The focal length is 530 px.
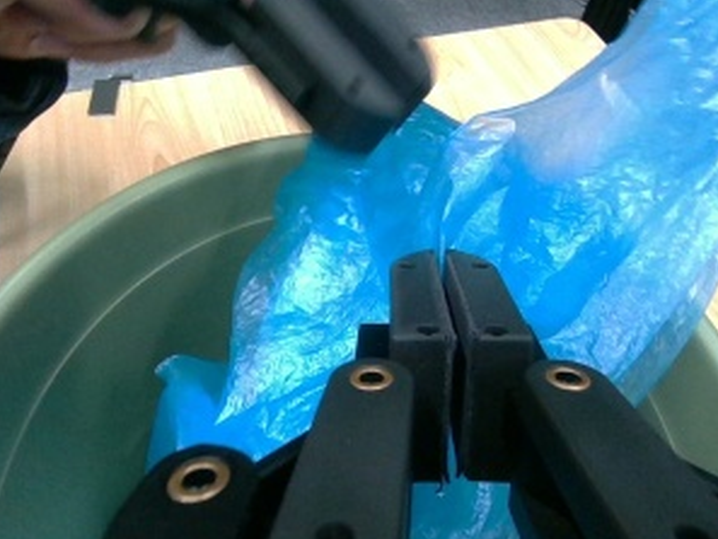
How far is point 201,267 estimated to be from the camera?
0.643 ft

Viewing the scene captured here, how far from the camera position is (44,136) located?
0.442m

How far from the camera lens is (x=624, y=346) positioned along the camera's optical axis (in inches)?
4.72

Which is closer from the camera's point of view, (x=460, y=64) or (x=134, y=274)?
(x=134, y=274)

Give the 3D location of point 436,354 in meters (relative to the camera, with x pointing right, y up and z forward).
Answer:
(0.012, -0.013, 0.078)

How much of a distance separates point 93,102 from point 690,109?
1.546 feet

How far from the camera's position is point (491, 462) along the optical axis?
0.260ft

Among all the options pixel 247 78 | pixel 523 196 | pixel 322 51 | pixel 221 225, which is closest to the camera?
pixel 322 51

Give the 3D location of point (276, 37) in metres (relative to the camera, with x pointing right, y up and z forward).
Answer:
(-0.018, 0.050, 0.114)

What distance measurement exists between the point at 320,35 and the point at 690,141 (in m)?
0.099

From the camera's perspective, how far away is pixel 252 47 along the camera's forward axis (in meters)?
0.120

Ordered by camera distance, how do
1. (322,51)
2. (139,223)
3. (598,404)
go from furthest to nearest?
1. (139,223)
2. (322,51)
3. (598,404)

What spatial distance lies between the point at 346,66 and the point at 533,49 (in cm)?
51.7

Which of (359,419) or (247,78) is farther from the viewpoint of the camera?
(247,78)

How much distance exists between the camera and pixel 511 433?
7.6 centimetres

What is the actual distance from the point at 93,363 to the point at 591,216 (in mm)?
158

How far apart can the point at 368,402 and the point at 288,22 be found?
85mm

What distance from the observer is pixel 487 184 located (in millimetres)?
148

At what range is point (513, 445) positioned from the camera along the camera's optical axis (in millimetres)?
75

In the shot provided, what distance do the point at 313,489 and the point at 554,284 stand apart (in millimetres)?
96

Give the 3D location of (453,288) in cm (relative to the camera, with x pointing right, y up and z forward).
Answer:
(1.8, -0.4, 9.7)

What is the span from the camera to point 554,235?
0.135 m

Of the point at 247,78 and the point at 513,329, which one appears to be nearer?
the point at 513,329
